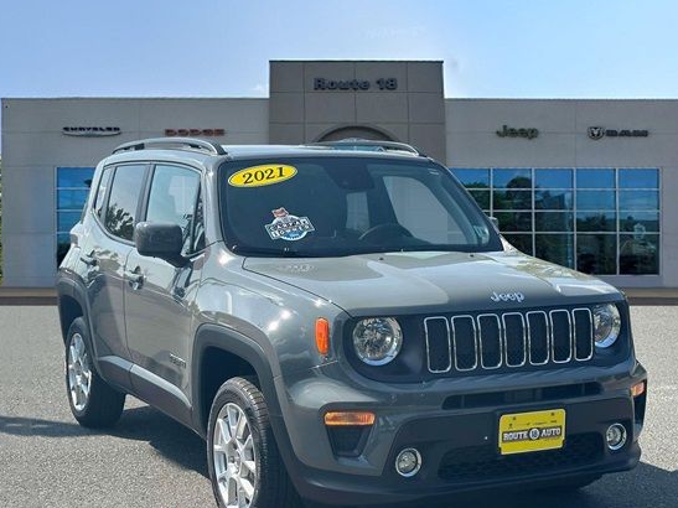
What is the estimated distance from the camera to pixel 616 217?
31.2m

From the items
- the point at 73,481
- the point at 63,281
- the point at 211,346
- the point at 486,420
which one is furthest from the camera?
the point at 63,281

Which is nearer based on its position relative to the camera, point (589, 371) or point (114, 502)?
point (589, 371)

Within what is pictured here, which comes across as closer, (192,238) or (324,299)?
(324,299)

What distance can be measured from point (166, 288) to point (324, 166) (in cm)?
119

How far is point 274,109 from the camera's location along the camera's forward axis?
30.4 meters

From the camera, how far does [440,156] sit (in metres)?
30.4

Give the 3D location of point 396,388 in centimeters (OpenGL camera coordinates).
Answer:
(24, -58, -392)

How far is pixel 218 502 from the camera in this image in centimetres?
463

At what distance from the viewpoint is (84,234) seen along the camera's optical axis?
277 inches

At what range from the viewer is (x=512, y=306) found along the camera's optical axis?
420cm

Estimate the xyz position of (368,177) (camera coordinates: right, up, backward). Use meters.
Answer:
(0.18, 0.47, -5.69)

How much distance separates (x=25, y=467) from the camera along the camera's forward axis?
5.93 meters

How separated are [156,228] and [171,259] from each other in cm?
32

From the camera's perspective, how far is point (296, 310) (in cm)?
412

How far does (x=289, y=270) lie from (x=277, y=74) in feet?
87.5

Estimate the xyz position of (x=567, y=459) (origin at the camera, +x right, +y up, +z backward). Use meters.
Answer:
(1.07, -0.96, -4.26)

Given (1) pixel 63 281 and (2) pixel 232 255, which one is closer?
(2) pixel 232 255

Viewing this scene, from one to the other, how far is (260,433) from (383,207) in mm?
1926

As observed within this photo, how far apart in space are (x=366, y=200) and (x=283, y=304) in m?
1.57

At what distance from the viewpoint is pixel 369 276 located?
437 centimetres

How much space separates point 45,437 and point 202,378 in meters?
2.54

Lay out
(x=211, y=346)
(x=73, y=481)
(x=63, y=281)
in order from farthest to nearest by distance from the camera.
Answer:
(x=63, y=281) > (x=73, y=481) > (x=211, y=346)
